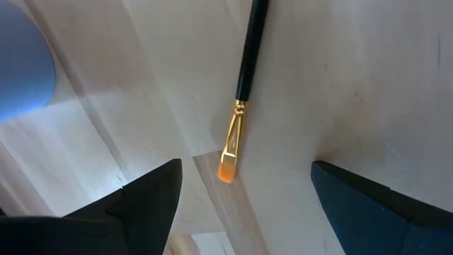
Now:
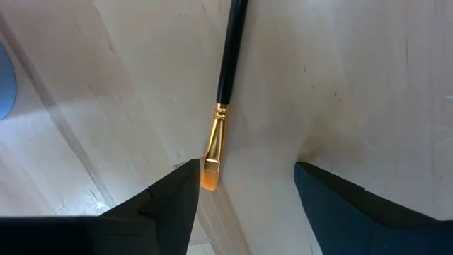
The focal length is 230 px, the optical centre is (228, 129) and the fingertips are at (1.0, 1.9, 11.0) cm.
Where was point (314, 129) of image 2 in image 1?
[332, 128]
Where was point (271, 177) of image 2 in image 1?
[289, 172]
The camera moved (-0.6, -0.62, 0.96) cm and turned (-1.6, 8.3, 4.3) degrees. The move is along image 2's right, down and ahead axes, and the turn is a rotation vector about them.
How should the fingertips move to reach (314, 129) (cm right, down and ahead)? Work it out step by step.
In image 1: (332, 128)
Lens distortion: small
Corrected for the turn = (332, 128) rotated by (1.6, -8.3, -4.3) degrees = (294, 116)
Parallax in x = 294 - 314 = -20 px
Pixels from centre = 294 - 228 = 66 px
Depth = (focal length * move right - pixels from centre * move ahead) / parallax = (230 * (-0.6) - 66 * 0.96) / (-20) = (-138 - 63.36) / (-20) = -201.36 / (-20) = 10.1 cm
Right of the camera = (x - centre x) * depth / focal length = (314 - 228) * 10.1 / 230 = 3.8 cm
Down from the camera = (y - centre y) * depth / focal length = (129 - 129) * 10.1 / 230 = 0.0 cm
Offset = (right, down, depth) - fingertips = (3.8, 0.0, 10.1) - (1.0, 1.9, 11.0) = (2.8, -1.9, -0.9) cm
Between the fingers? no
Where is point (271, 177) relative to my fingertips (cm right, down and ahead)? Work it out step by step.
In image 1: (289, 172)
Lens distortion: small
Corrected for the turn = (289, 172) rotated by (1.6, -8.3, -4.3) degrees = (257, 161)
Parallax in y = 161 - 177 = -16 px
Pixels from centre = 161 - 129 = 32 px
Depth = (focal length * move down - pixels from centre * move ahead) / parallax = (230 * (-0.62) - 32 * 0.96) / (-16) = (-142.6 - 30.72) / (-16) = -173.32 / (-16) = 10.8 cm
Right of the camera = (x - centre x) * depth / focal length = (271 - 228) * 10.8 / 230 = 2.0 cm
Down from the camera = (y - centre y) * depth / focal length = (177 - 129) * 10.8 / 230 = 2.3 cm
Offset = (right, down, depth) - fingertips = (2.0, 2.3, 10.8) - (1.0, 1.9, 11.0) = (1.0, 0.4, -0.2) cm
Between the fingers? yes
